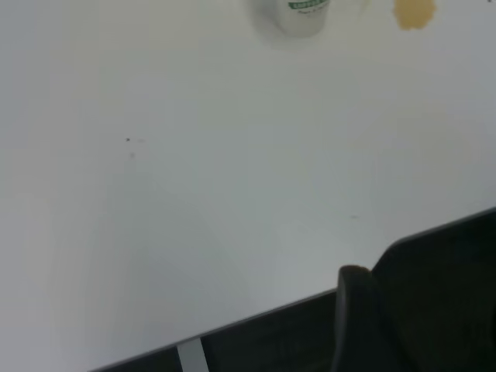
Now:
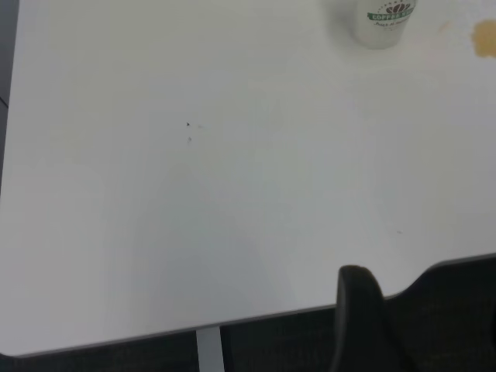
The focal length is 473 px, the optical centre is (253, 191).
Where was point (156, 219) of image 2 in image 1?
[109, 246]
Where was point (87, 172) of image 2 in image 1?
[27, 209]
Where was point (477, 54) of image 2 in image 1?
[401, 28]
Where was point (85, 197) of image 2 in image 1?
[30, 235]
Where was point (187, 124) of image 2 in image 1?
[127, 139]
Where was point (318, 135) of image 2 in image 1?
[261, 132]
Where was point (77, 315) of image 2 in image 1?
[43, 360]
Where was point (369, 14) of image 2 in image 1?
[290, 3]
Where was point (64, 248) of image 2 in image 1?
[16, 293]
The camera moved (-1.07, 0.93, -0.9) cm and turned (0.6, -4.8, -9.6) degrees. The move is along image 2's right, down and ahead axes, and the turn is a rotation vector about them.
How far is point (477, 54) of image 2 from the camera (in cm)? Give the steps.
Same point in image 1: (401, 28)
Lens distortion: small
Corrected for the turn = (401, 28) rotated by (-0.6, 4.8, 9.6) degrees = (471, 59)
Parallax in x = 471 - 477 = -6 px, too small to triangulate
Estimated depth ≈ 58.7 cm
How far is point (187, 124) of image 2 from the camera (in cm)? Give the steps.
Same point in image 1: (127, 139)
Lens distortion: small
Corrected for the turn = (127, 139) rotated by (-0.6, 4.8, 9.6) degrees = (178, 128)
Parallax in x = 178 - 187 = -9 px, too small to triangulate
Estimated depth ≈ 57.3 cm
